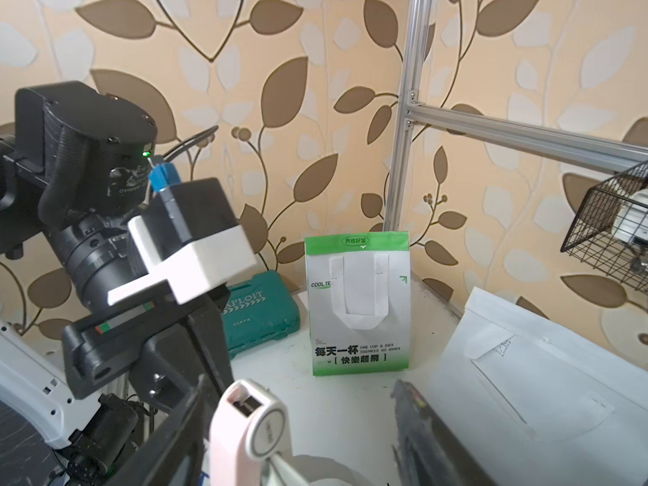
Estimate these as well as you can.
Work out how far point 578,165 is from the camera's viewpoint. Reply in plain English. It's roughly 506mm from the lens.
How far is point 581,447 from point 69,197? Reply in plain English. Around 595mm, point to point.
Range to point 581,447? Reply in plain English. Close to 394mm.
For this image, determine the depth of point 297,288. Reply in plain English. Maybe 907mm.
